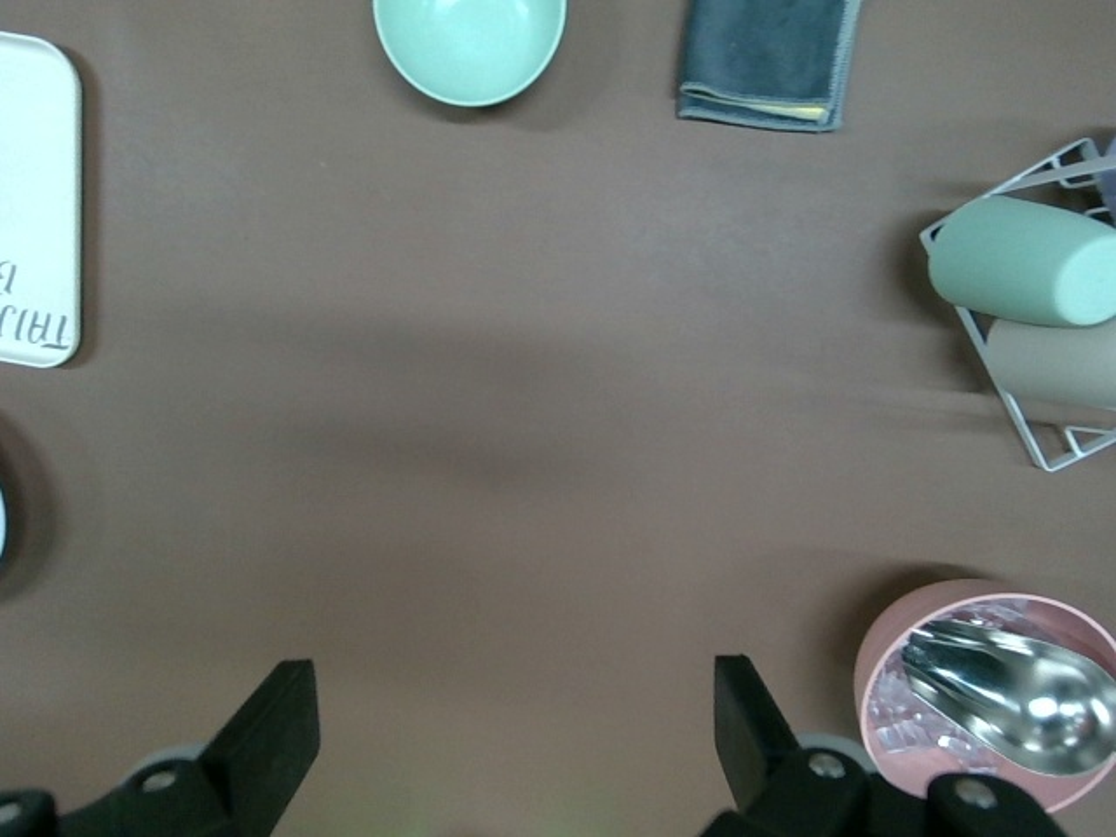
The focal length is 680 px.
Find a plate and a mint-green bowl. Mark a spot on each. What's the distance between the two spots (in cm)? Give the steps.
Plate: pixel (40, 88), depth ~ 54.6 cm
Mint-green bowl: pixel (471, 53), depth ~ 51.4 cm
Offset in the image plane ~ 35.5 cm
Depth offset = 54.6 - 51.4 = 3.2 cm
Distance = sqrt(offset in the image plane**2 + depth offset**2) = sqrt(35.5**2 + 3.2**2) = 35.6 cm
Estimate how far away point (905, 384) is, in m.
0.55
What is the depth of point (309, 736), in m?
0.15
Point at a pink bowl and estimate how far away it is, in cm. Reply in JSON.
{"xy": [909, 771], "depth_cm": 55.3}
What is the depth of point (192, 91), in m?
0.54
